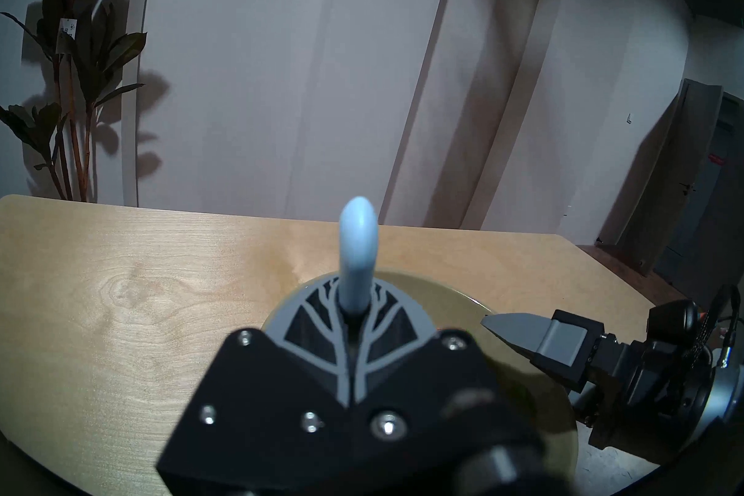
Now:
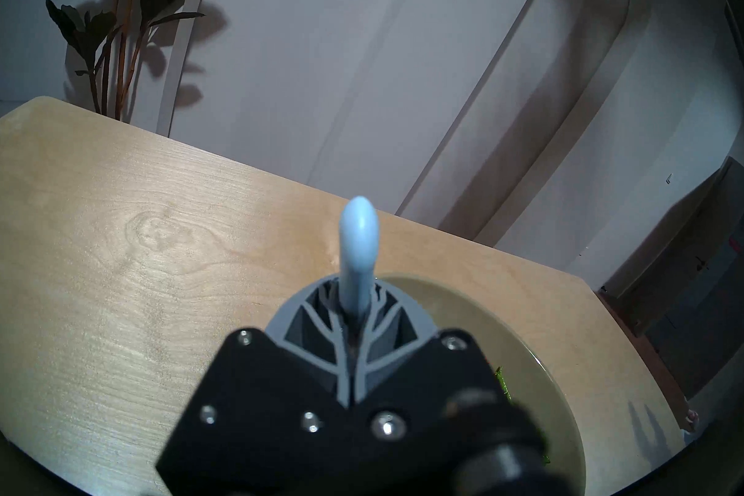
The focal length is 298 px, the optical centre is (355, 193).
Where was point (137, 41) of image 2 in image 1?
[86, 124]
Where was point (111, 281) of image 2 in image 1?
[95, 341]
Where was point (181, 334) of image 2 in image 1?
[163, 374]
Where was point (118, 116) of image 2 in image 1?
[83, 199]
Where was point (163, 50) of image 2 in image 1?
[113, 126]
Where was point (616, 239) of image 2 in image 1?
[595, 189]
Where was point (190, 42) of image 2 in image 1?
[137, 113]
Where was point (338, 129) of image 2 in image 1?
[299, 158]
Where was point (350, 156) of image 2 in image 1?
[318, 181]
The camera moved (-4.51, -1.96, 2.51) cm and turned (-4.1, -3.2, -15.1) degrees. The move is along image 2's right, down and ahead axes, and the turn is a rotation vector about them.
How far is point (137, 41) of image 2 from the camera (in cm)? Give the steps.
In image 1: (86, 124)
Lens distortion: too large to triangulate
Depth ≈ 102.0 cm
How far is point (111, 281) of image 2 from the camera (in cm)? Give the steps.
In image 1: (95, 341)
Lens distortion: too large to triangulate
Depth ≈ 21.8 cm
